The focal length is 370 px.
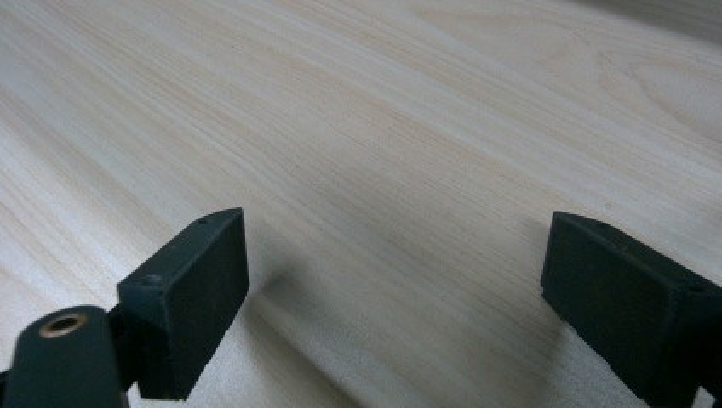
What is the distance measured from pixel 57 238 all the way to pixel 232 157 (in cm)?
7.2

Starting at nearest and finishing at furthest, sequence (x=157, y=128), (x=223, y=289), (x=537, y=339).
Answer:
(x=223, y=289) → (x=537, y=339) → (x=157, y=128)

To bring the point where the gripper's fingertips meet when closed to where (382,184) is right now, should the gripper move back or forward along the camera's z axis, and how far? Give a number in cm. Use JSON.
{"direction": "forward", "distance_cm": 3.6}

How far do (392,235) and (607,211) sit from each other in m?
0.082

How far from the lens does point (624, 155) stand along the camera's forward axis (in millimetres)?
151

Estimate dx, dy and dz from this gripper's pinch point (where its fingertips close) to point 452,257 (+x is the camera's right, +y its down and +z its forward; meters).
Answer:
(0.024, 0.013, 0.020)

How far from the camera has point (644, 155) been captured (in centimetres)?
14.9

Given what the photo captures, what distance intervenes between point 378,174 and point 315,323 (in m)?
0.063

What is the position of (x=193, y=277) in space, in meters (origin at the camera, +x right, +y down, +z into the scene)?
(-0.032, 0.014, 0.070)

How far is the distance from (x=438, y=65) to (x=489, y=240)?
94 mm

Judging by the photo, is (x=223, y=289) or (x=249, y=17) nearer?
(x=223, y=289)

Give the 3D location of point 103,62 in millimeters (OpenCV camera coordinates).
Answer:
(-134, -74, 192)

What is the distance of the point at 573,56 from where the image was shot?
7.12 inches

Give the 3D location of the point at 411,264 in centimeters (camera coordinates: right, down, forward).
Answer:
(1.8, 2.2, 13.1)

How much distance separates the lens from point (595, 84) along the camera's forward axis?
171 millimetres

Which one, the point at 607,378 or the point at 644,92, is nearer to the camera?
the point at 607,378

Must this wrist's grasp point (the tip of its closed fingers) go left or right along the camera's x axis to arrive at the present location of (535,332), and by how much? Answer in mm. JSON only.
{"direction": "right", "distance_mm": 47}

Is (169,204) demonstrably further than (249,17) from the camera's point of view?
No

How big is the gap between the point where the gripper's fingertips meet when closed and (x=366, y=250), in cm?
2.5

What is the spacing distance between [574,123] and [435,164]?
0.066 meters

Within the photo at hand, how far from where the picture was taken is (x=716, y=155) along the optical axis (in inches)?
5.90

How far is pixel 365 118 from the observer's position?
0.546 ft

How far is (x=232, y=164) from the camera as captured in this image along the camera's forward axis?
156 mm

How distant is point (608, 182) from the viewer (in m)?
0.145

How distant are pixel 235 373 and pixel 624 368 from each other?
0.101 metres

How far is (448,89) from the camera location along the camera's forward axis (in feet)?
0.568

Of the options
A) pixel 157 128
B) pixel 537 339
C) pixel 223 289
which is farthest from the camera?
pixel 157 128
